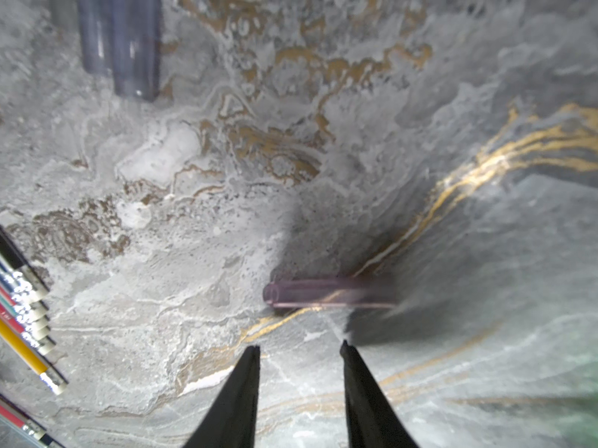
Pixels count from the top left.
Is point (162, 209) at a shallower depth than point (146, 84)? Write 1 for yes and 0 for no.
0
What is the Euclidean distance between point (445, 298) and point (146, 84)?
The straight-line distance between point (445, 298) and point (146, 84) is 11.6 cm.
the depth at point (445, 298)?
From where the picture was taken, point (445, 298) is about 8.5 cm away.
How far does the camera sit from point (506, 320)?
From the viewpoint of this photo, point (506, 320) is 8.2 cm away.
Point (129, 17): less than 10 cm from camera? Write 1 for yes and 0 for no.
1
